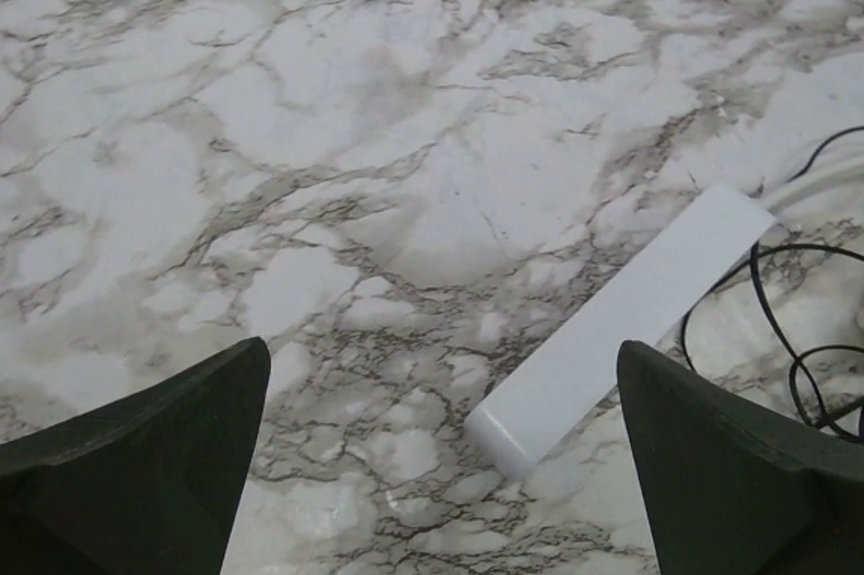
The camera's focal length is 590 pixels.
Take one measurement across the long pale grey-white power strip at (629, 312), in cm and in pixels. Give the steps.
Actual size ≈ 15.5 cm
Endpoints: (487, 455), (746, 196)
Apparent size = √((746 - 487)² + (455 - 196)²) = 366 px
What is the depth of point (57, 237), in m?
0.30
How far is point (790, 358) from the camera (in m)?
0.28
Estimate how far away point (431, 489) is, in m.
0.26
